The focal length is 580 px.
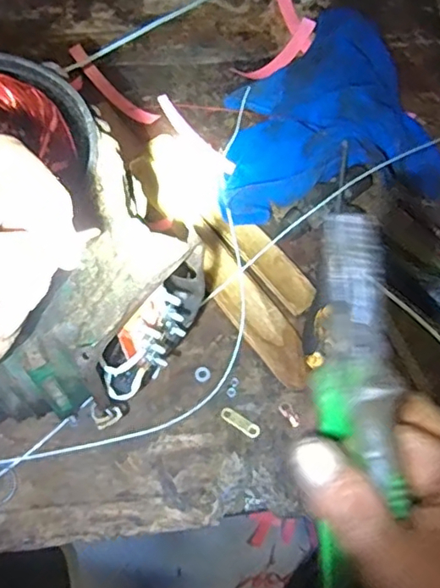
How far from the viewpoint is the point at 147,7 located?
72.8 cm

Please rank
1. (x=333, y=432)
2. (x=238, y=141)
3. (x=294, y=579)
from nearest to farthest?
1. (x=333, y=432)
2. (x=238, y=141)
3. (x=294, y=579)

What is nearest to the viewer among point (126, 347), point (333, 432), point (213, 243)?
point (333, 432)

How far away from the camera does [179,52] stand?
69.1cm

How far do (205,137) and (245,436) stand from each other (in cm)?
32.6

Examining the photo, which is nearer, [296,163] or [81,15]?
[296,163]

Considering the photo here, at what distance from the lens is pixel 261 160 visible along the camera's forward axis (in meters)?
0.57

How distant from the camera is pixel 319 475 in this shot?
247 millimetres

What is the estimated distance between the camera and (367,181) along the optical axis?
59.6cm

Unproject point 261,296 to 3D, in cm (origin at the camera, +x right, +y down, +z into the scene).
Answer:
(3.8, 0.1, 52.7)

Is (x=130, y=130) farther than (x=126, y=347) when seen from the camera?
Yes

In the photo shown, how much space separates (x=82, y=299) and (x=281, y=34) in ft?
1.73

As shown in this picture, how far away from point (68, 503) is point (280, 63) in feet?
1.72

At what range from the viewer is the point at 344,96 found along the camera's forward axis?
59.6 cm

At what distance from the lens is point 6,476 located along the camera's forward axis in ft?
1.50

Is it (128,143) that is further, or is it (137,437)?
(128,143)

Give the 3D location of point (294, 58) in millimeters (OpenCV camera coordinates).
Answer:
(90, -284, 685)

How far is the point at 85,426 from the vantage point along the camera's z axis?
0.48 metres

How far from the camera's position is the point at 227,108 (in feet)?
2.09

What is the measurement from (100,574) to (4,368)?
2.183 feet

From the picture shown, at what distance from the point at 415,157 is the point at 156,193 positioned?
0.912 ft

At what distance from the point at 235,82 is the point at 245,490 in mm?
448

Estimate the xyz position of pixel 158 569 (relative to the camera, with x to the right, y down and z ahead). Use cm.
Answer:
(-9.6, 42.9, 93.6)
